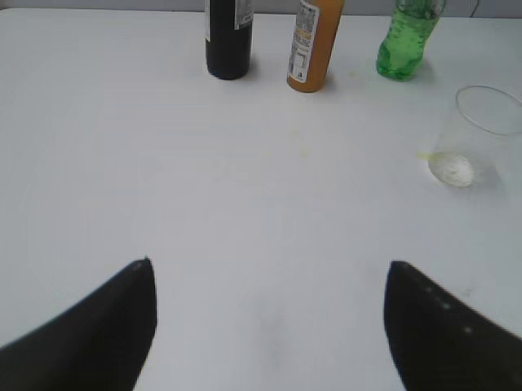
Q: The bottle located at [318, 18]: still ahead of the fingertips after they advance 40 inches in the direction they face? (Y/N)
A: N.
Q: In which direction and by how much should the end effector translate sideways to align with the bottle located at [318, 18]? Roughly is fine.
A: 2 inches to the right.
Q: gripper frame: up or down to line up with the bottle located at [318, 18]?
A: Up.
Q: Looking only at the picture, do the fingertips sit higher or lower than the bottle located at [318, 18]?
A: Lower.
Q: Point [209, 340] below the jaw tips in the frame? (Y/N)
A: Y.
